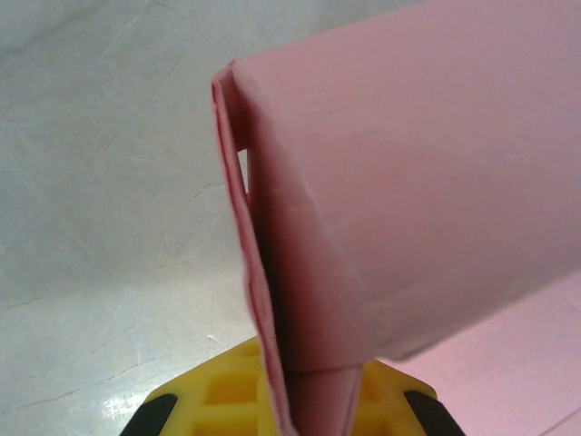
Seen from the camera, which is farther off, point 509,409 or point 57,414?
[a] point 509,409
[b] point 57,414
Answer:
a
Range to point 128,411?
[a] 22.2 centimetres
[b] 7.3 centimetres
[c] 12.8 centimetres
Answer:
c
Give me the range from the camera to point 368,24.
[a] 14.0 centimetres
[b] 7.3 centimetres
[c] 26.9 centimetres
[d] 51.6 centimetres
Answer:
a
Depth reading at point 126,211?
[a] 25.6 centimetres
[b] 12.1 centimetres
Answer:
b
How far into the scene is point 87,60, counting from the camera?
[a] 5.4 centimetres
[b] 11.2 centimetres
Answer:
b
How far from the camera would you say point 206,64 is?
[a] 18.8 centimetres
[b] 28.5 centimetres
[c] 12.3 centimetres
Answer:
c
how far away is point 57,414 from point 206,64
[a] 7.4 centimetres
[b] 13.1 centimetres
[c] 23.2 centimetres
Answer:
b
